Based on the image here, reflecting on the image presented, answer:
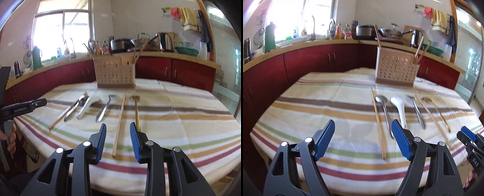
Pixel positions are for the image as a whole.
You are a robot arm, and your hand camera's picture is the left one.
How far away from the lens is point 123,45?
3.469 ft

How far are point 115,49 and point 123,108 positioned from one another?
3.699 feet

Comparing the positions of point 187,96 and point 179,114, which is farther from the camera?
point 187,96

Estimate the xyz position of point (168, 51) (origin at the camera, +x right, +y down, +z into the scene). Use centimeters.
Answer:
(49.4, -50.0, 69.7)

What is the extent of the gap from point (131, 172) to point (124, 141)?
6.7cm

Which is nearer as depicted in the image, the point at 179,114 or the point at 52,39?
the point at 179,114

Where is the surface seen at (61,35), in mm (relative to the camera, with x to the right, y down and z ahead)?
(-933, -1122, 992)

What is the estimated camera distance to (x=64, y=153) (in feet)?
0.205

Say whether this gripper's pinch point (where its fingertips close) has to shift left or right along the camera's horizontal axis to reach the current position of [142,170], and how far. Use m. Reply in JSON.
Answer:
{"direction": "right", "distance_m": 0.036}

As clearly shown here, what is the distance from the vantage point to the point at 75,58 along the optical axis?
114.2 centimetres

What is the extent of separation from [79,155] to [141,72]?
0.896 meters

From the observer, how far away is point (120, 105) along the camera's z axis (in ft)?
0.924

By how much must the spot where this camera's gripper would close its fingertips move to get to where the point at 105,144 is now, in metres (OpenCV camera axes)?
(-0.024, 0.040, 0.031)

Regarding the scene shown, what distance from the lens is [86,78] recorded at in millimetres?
912

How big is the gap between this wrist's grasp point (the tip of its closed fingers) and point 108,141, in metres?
0.055

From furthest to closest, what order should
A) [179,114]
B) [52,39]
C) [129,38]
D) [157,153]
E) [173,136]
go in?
[129,38], [52,39], [179,114], [173,136], [157,153]

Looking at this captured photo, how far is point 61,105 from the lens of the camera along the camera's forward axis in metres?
0.318

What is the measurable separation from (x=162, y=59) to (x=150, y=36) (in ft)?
2.621

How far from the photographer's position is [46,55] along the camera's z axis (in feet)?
3.155

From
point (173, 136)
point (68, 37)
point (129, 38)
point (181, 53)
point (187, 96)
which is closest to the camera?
point (173, 136)

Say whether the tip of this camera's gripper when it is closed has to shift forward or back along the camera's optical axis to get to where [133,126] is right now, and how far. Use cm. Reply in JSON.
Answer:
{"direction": "back", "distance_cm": 1.8}

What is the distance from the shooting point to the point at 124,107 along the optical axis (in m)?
0.273

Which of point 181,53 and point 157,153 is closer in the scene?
point 157,153

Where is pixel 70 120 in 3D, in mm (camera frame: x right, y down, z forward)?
(-133, 47, 232)

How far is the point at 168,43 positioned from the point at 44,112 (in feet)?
3.510

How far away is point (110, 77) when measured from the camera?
0.402 metres

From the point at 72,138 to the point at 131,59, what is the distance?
0.392 m
